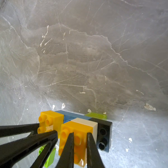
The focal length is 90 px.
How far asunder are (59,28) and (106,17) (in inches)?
4.17

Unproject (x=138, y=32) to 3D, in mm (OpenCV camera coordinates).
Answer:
(86, -75, 153)

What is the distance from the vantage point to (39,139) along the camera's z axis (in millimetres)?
94

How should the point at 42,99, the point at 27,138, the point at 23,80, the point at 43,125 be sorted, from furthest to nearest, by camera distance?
the point at 23,80 > the point at 42,99 > the point at 43,125 > the point at 27,138

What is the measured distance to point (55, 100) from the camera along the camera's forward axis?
203 millimetres

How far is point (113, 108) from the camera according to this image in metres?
0.158

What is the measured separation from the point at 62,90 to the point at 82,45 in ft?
0.315

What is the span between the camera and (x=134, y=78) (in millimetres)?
150

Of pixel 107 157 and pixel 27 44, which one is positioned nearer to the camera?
pixel 107 157

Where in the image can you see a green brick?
(95, 115)

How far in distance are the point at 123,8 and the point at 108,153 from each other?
0.753 feet

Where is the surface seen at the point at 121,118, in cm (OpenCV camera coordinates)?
(5.9, 5.2, 15.2)

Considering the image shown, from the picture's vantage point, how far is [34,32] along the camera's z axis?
9.68 inches

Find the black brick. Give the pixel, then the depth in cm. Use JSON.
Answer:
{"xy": [102, 131], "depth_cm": 11.4}

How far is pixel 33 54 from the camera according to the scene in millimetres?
240

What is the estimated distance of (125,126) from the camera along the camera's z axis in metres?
0.149

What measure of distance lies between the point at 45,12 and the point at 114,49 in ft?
0.670

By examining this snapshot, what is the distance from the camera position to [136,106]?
0.479 feet

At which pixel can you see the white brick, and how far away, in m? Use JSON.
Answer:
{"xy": [86, 121], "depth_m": 0.109}

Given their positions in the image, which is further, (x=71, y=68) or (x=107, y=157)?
(x=71, y=68)
